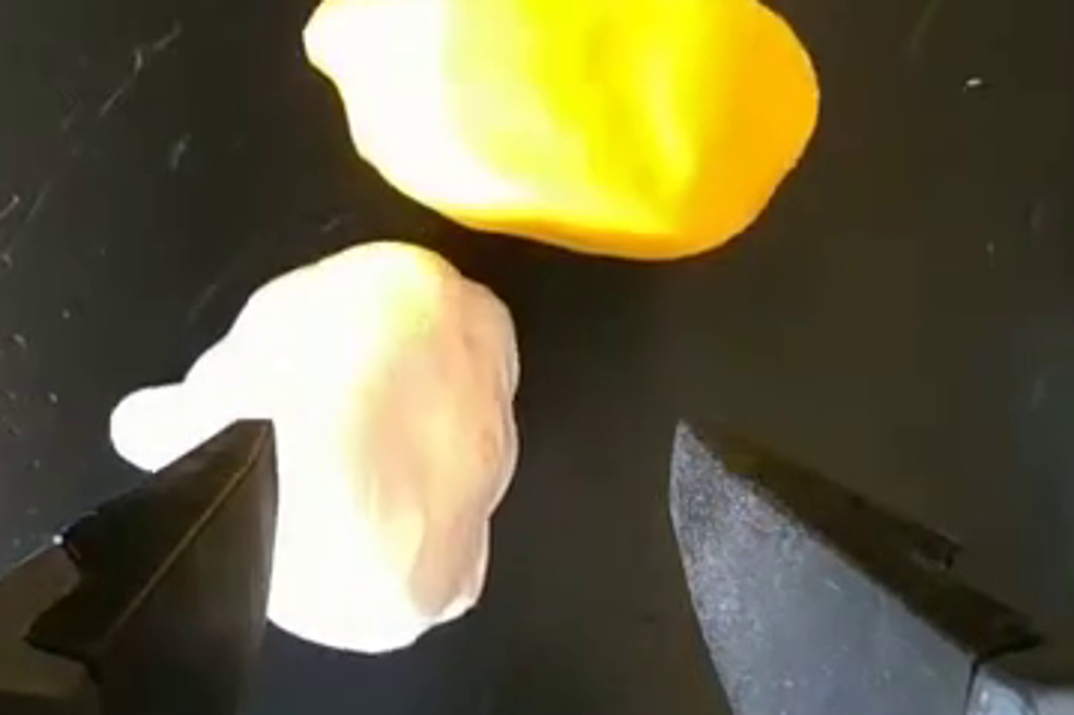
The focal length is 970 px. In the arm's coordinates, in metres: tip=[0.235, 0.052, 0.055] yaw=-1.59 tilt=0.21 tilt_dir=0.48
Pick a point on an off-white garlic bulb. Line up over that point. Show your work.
Off-white garlic bulb: at (369, 441)
Going straight down, the gripper lands at: (489, 430)
Gap right in the image ≈ -0.014 m
Gap up in the image ≈ 0.001 m
Image right, in the arm's axes = (cos(yaw), sin(yaw)) = (cos(-1.59), sin(-1.59)) = (-0.019, -1.000)
Image up, in the arm's axes = (-sin(yaw), cos(yaw)) = (1.000, -0.019)
Move = gap right × image right + gap up × image up = -0.014 × (-0.019, -1.000) + 0.001 × (1.000, -0.019) = (0.001, 0.014) m
New position = tip + move = (0.235, 0.052) + (0.001, 0.014) = (0.236, 0.066) m
Length of the move = √(0.001² + 0.014²) = 0.014 m
Lined up already (within 0.02 m)? 0.014 < 0.02, so yes
